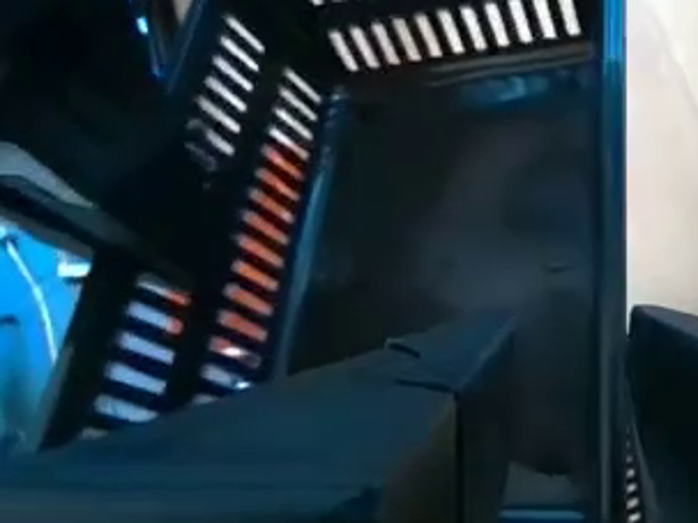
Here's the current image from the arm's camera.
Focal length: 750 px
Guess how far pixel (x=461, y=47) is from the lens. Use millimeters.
~219 mm
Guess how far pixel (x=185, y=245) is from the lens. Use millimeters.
~198 mm
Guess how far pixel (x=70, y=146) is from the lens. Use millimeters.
~172 mm
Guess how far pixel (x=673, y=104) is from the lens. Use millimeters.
~330 mm
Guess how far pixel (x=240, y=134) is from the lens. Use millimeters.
~215 mm
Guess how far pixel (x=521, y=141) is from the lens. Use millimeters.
~207 mm
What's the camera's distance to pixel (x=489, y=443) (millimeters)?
~76 mm
